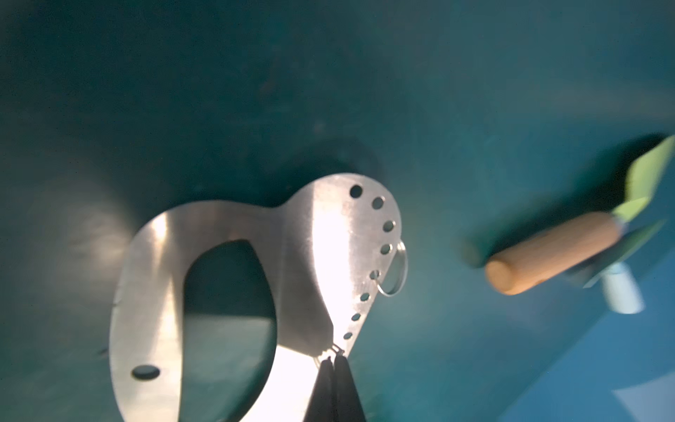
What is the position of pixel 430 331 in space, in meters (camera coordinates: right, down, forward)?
(0.064, 0.059, 0.154)

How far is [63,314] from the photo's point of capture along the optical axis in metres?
0.059

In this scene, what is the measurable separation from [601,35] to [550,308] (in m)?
0.249

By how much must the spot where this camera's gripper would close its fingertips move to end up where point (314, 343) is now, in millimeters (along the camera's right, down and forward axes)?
(-7, -9, 4)

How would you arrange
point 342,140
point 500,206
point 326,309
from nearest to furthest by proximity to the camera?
point 342,140 → point 326,309 → point 500,206

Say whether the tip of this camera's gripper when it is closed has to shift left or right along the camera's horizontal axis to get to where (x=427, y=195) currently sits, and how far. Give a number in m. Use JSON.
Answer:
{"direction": "right", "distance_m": 0.038}

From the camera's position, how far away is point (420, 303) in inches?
5.16

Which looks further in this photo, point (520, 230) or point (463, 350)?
point (463, 350)

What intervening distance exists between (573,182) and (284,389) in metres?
0.187

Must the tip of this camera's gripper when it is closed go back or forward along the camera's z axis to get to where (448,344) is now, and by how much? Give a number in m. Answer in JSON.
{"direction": "forward", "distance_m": 0.084}

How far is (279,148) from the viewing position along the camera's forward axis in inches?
2.43

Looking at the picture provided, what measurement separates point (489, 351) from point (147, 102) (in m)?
0.297

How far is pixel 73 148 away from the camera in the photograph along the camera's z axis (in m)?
0.046

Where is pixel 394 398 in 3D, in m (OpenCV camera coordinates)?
(0.050, 0.123, 0.188)

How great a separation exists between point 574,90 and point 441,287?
0.323 ft

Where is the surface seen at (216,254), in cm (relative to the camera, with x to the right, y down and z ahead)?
(-3.3, 0.5, 6.7)

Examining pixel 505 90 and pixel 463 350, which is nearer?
pixel 505 90

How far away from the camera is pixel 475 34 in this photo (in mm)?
68

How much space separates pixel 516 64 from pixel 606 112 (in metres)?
0.078

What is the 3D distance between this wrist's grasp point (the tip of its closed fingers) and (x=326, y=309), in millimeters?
23

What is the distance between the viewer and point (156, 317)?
68 mm

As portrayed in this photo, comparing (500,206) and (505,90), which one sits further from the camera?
(500,206)

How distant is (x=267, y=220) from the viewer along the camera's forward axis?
0.068 m

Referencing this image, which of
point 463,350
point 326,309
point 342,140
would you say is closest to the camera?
point 342,140

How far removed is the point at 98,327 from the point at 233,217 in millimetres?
46

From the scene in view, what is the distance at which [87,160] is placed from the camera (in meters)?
0.048

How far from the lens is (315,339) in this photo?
0.098 m
